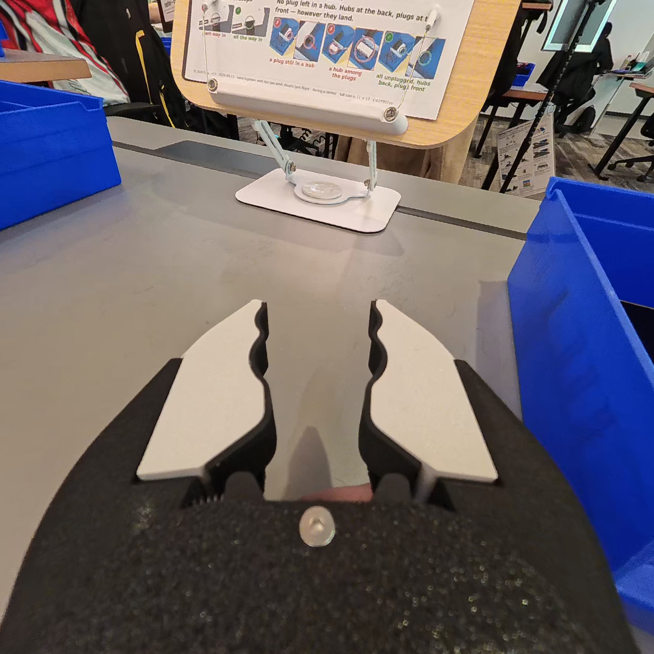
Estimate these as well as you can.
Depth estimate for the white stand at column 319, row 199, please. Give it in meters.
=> Around 0.425 m
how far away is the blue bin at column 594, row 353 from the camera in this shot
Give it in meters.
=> Around 0.141 m
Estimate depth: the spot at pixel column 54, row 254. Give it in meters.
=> Around 0.293 m
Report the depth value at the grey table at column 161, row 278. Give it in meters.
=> Around 0.282 m
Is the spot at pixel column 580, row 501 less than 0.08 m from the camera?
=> Nope
